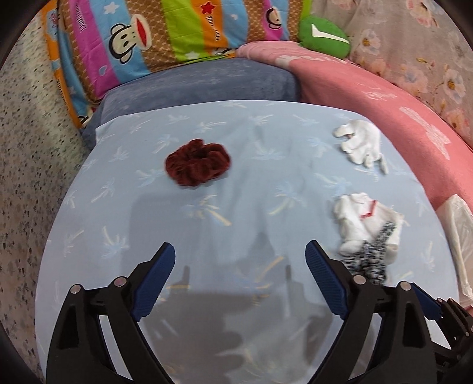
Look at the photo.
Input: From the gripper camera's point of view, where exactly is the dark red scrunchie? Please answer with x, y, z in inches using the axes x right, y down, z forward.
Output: (-2.0, -1.3, 7.8)
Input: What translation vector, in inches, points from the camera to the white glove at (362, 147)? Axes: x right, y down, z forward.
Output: (8.0, -3.0, 9.8)
